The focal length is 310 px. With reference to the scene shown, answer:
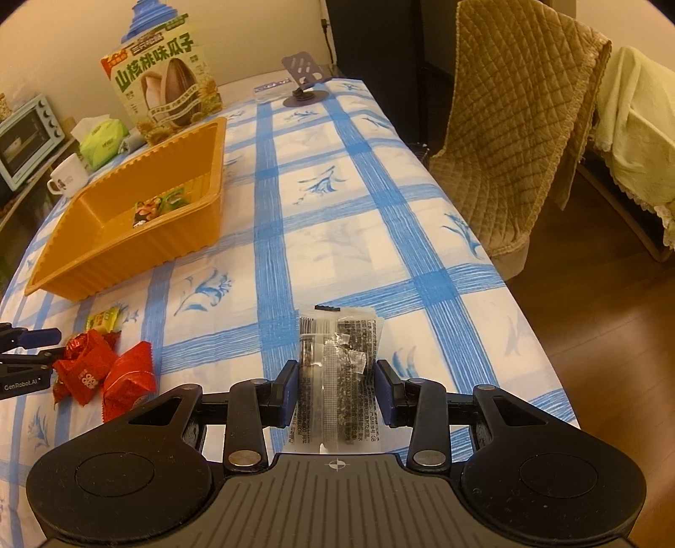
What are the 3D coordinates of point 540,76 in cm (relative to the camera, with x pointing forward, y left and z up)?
(41.7, -40.6, 43.0)

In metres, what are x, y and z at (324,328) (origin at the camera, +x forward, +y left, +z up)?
(0.147, 0.006, -0.017)

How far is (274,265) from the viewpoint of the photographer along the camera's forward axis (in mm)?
265

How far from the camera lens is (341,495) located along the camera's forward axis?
0.156ft

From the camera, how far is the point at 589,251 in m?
1.087

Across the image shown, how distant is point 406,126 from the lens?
3.308 ft

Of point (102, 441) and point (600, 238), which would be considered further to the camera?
point (600, 238)

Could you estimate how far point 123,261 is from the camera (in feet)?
0.867

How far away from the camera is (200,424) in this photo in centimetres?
8.1

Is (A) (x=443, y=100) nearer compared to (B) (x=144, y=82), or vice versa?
(B) (x=144, y=82)

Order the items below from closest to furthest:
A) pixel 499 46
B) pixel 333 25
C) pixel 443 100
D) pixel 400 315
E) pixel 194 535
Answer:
1. pixel 194 535
2. pixel 400 315
3. pixel 499 46
4. pixel 333 25
5. pixel 443 100

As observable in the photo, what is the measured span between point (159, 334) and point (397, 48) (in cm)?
103.1

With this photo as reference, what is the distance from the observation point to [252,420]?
7.2 cm

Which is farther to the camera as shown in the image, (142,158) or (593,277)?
(593,277)

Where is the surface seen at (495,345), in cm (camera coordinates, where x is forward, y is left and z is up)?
(19.0, -10.6, -3.6)

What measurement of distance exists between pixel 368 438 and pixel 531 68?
722 millimetres

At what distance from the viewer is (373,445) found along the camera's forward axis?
0.430 feet

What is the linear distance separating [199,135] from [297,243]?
0.777 feet

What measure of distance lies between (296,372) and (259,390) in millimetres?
37

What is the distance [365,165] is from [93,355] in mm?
335

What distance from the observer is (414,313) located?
216 mm

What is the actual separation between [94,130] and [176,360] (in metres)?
0.768

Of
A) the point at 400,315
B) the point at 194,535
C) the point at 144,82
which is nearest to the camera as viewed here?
the point at 194,535
